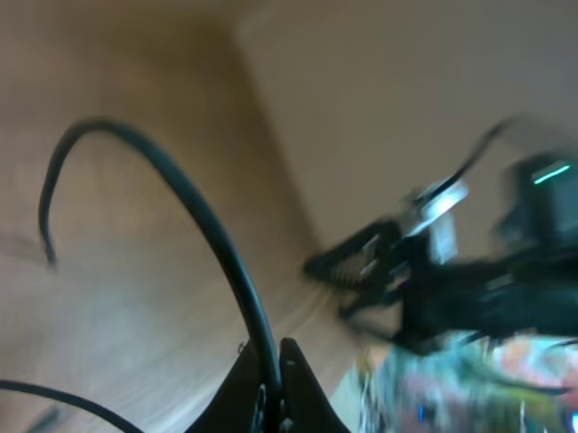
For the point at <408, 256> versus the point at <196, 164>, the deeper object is the point at <196, 164>.
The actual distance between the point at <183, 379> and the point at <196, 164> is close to 322 mm.
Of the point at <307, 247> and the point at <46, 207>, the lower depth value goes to the point at <46, 207>.
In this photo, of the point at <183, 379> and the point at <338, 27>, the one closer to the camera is the point at <183, 379>.
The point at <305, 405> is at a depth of 61 mm.
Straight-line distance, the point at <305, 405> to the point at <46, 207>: 438 mm.
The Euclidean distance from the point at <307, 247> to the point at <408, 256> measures 545 mm.
